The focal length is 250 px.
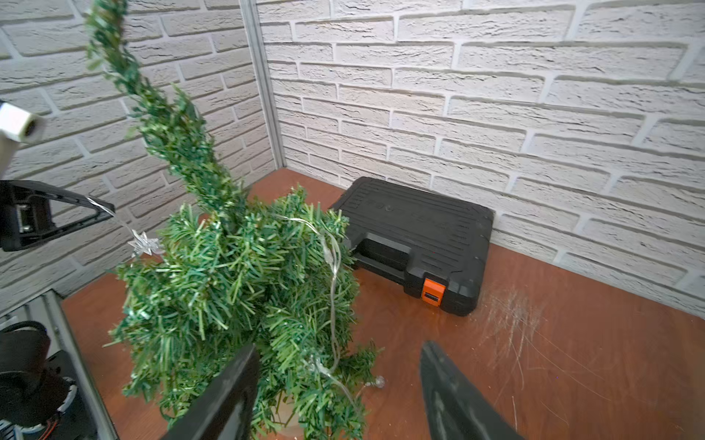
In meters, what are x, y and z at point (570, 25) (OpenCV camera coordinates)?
(0.360, -0.277, 0.385)

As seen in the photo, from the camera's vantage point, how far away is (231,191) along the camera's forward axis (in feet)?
0.563

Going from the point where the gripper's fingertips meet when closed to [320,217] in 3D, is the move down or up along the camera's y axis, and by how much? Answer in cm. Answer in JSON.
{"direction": "up", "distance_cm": 5.0}

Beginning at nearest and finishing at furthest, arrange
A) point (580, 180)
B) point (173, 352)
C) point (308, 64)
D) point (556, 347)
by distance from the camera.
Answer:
1. point (173, 352)
2. point (556, 347)
3. point (580, 180)
4. point (308, 64)

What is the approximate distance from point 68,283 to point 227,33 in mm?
743

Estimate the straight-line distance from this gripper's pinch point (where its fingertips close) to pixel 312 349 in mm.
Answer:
87

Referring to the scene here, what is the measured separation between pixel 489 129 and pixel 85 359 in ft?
2.937

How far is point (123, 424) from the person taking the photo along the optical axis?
38.1 cm

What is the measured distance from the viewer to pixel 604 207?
47.5 centimetres

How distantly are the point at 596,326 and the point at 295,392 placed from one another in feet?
1.842

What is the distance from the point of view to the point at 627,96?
39.0cm

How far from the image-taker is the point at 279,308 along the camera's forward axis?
0.200m

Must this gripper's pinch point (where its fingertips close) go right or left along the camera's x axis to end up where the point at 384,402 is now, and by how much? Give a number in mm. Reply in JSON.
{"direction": "right", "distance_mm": 68}

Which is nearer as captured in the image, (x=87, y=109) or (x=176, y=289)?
(x=176, y=289)

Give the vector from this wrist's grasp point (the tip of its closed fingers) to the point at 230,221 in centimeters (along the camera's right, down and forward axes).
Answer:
(-7.9, -4.7, 8.2)

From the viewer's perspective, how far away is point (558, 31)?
0.395 meters

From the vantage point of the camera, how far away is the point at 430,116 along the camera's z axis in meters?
0.576

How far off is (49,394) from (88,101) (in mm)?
521

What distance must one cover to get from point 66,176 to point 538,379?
0.973 meters

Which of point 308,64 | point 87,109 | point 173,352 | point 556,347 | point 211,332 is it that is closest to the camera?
point 173,352

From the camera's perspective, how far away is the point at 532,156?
500mm

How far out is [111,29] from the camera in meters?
0.108

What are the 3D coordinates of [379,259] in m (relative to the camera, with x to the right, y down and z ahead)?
(0.087, 0.088, 0.541)

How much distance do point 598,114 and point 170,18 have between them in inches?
36.71

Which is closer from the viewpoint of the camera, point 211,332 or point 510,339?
point 211,332

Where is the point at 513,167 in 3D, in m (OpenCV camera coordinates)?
(0.371, -0.098, 0.528)
